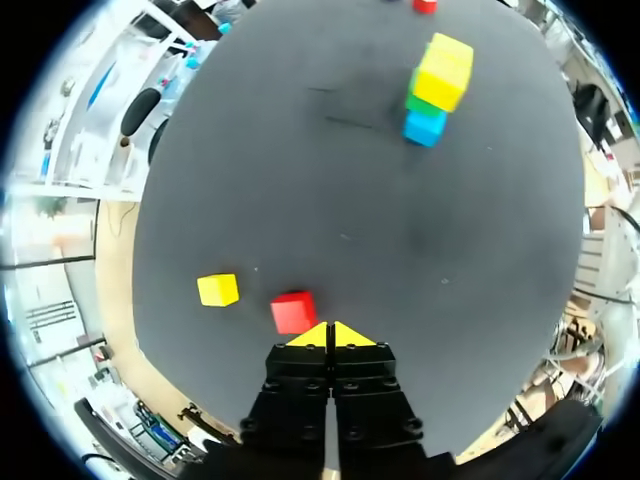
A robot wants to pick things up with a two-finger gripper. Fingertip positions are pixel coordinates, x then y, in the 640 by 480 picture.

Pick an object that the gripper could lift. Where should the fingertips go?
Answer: [[207, 262], [239, 313]]

